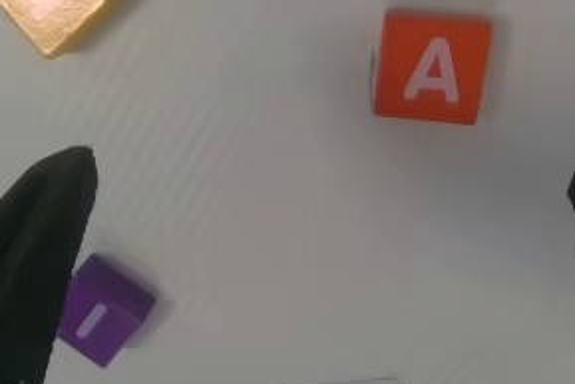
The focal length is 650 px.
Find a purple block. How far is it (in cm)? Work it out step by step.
Location: (108, 299)
Opposite edges: (74, 346), (125, 275)
Size in the image = √((125 − 74)² + (346 − 275)²) = 87 px
Real size ≈ 3.1 cm
Distance from the camera = focal length × real size / size in the image = 650 × 3.1 / 87 = 23.2 cm
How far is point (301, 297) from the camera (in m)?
0.233
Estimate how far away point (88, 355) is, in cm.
23.6
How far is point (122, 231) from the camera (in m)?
0.232
